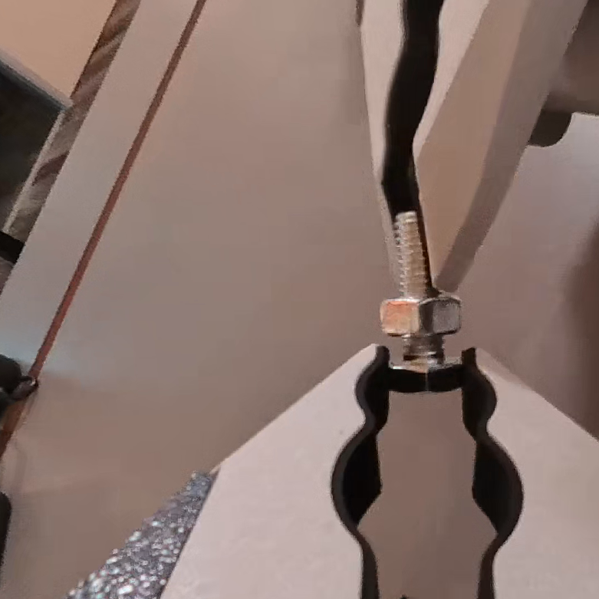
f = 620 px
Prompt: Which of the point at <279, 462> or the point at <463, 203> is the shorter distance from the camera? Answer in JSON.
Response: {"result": "point at <279, 462>"}

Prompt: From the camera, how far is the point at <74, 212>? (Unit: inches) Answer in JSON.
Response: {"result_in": 22.9}

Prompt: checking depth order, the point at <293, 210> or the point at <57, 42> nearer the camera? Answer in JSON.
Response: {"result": "point at <293, 210>"}

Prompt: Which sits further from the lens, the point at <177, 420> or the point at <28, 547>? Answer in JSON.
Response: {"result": "point at <28, 547>"}

